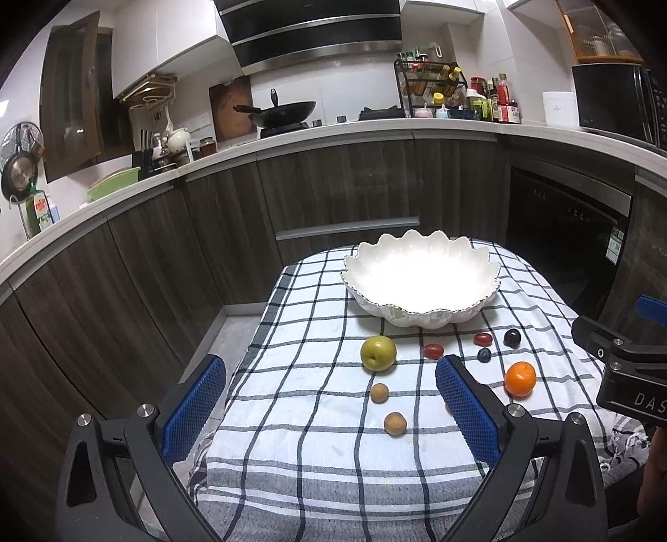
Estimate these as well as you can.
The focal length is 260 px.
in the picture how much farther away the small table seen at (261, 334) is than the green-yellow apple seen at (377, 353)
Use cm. about 11 cm
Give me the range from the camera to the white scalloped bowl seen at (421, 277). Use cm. about 49 cm
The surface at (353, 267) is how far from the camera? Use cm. about 48 cm
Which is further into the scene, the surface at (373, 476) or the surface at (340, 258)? the surface at (340, 258)
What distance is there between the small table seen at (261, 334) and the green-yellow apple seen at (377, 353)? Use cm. about 21 cm
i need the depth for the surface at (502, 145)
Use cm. about 73 cm
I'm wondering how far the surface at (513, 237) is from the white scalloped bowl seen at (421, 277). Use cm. about 68 cm
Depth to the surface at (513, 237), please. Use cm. about 84 cm
